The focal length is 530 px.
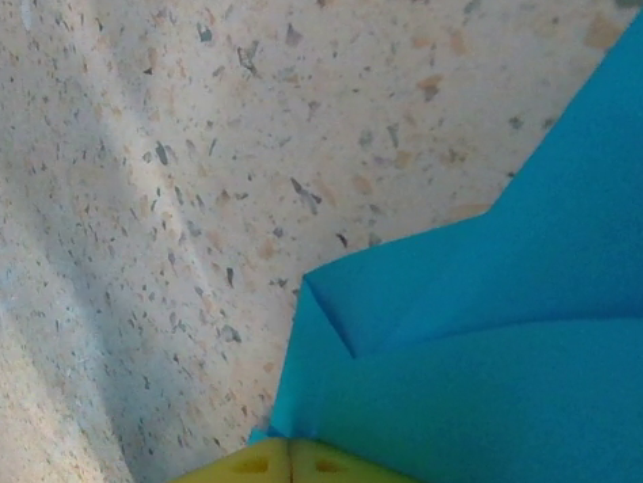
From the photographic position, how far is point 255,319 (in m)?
0.095

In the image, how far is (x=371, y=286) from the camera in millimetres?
72

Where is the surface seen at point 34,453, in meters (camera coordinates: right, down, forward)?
(-0.130, 0.096, 0.226)

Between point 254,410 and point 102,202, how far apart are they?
0.066 meters

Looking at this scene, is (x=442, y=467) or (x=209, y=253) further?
(x=209, y=253)

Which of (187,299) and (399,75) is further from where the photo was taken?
(187,299)

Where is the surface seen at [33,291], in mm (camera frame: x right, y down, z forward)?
(-103, 18, 182)

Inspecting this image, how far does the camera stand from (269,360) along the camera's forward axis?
0.094 metres

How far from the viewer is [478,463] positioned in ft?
0.208

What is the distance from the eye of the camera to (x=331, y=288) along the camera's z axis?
0.077 m

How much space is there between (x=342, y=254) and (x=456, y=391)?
0.081 feet

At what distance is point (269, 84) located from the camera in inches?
3.21

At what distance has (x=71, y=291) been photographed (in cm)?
15.5

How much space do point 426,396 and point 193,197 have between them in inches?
2.28

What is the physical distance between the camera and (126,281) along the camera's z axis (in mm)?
128

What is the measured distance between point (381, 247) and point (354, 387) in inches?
0.83

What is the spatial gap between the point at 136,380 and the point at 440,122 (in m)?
0.107

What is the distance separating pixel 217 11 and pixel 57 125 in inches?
2.96

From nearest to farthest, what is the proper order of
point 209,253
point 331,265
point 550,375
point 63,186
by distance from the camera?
point 550,375 → point 331,265 → point 209,253 → point 63,186

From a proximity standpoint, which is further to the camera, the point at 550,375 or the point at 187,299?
the point at 187,299

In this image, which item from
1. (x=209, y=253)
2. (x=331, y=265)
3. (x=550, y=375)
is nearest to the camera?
(x=550, y=375)

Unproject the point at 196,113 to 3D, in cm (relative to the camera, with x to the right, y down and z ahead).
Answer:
(-2.3, -2.3, 9.5)

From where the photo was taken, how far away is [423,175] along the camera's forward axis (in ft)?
0.217
